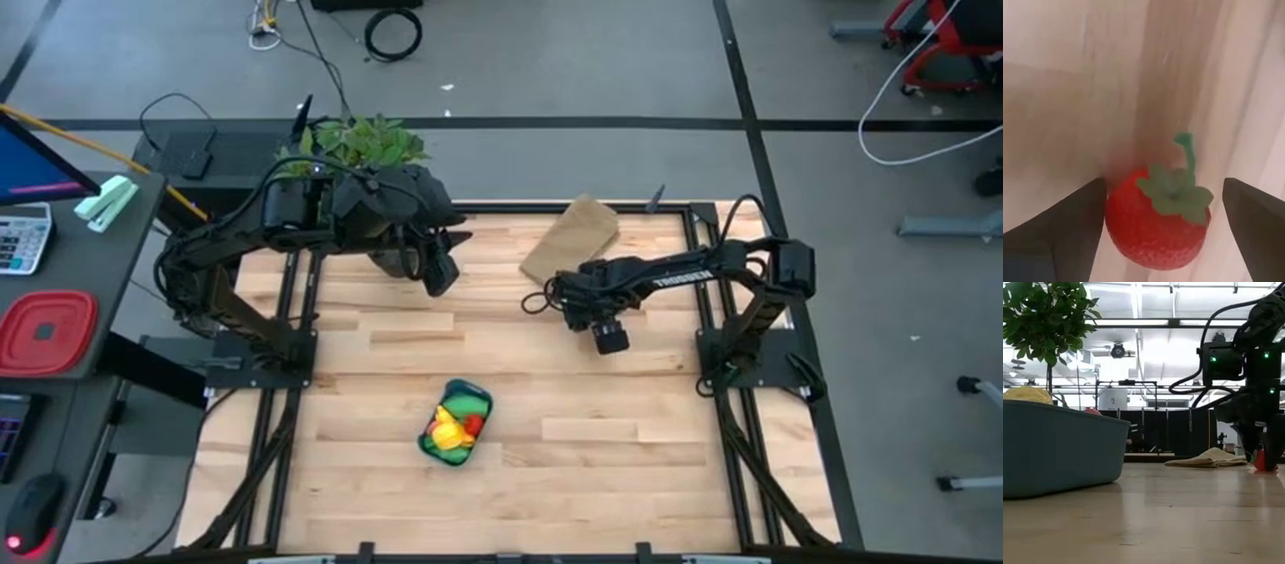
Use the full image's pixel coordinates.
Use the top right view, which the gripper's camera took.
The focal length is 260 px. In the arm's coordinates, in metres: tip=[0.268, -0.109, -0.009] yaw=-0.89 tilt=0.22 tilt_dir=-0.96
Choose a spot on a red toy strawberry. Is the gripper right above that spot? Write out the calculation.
Red toy strawberry: at (1157, 219)
Spot straight below the gripper: (1168, 185)
Offset right in the image ≈ -0.011 m
Offset up in the image ≈ -0.001 m
Image right, in the arm's axes = (cos(yaw), sin(yaw)) = (cos(-0.89), sin(-0.89)) = (0.629, -0.777)
Image up, in the arm's axes = (-sin(yaw), cos(yaw)) = (0.777, 0.629)
Move = offset right × image right + offset up × image up = -0.011 × (0.629, -0.777) + (-0.001) × (0.777, 0.629) = (-0.008, 0.008) m
Target = tip + move = (0.268, -0.109) + (-0.008, 0.008) = (0.260, -0.101) m
Length of the move = √((-0.008)² + 0.008²) = 0.011 m
Lined up (within 0.02 m)? 0.011 < 0.02, so yes
